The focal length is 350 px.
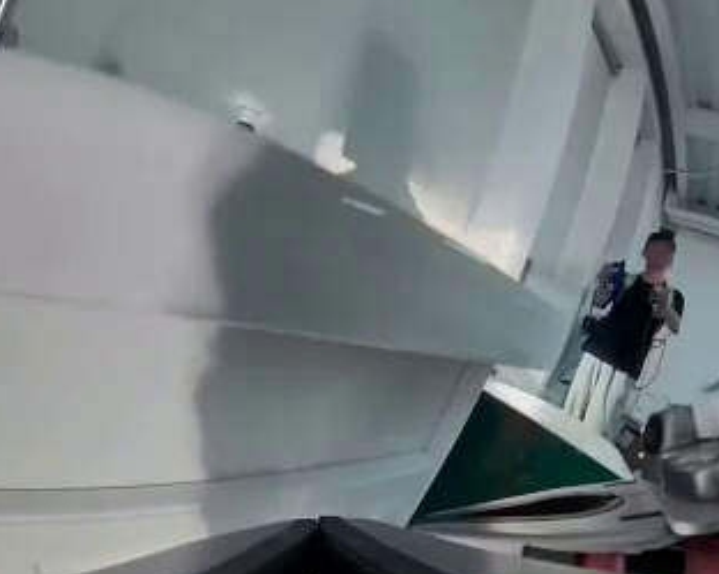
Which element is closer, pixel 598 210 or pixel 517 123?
pixel 517 123

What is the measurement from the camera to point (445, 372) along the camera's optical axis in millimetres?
233

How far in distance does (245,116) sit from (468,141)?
2.492 feet

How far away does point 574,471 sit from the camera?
0.328 m

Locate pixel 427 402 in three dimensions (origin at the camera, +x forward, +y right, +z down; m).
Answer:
(0.229, 0.048, 0.078)

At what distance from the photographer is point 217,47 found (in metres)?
0.586

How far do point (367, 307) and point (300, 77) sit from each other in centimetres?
76.1

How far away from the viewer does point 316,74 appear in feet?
2.420

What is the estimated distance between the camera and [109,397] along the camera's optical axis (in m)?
0.095

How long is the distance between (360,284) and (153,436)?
9.6cm

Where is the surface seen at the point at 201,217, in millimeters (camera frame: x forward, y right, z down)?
(76, -36, -17)

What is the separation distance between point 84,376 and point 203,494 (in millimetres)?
78

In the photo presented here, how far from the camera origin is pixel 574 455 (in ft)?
1.089

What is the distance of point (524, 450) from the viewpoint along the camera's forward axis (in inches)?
14.24

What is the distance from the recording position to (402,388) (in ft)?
0.666

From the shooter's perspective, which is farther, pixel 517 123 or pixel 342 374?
pixel 517 123

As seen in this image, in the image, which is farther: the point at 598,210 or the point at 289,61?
the point at 598,210

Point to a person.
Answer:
[632,319]
